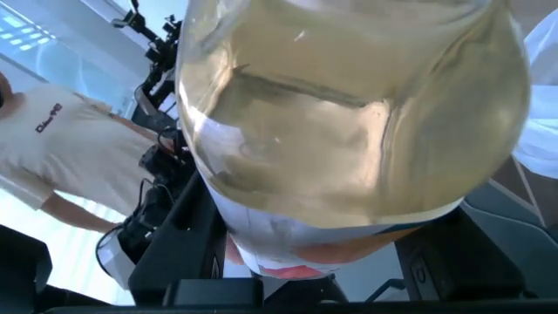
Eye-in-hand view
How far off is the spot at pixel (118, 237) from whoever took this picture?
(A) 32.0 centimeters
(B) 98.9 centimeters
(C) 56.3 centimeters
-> C
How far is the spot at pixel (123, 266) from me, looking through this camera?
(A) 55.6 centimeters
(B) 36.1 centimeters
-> A
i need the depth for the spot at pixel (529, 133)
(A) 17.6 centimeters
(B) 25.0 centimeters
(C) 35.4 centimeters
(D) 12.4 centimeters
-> C
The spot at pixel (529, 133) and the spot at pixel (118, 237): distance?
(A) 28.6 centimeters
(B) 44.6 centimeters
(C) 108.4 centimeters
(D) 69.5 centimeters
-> D
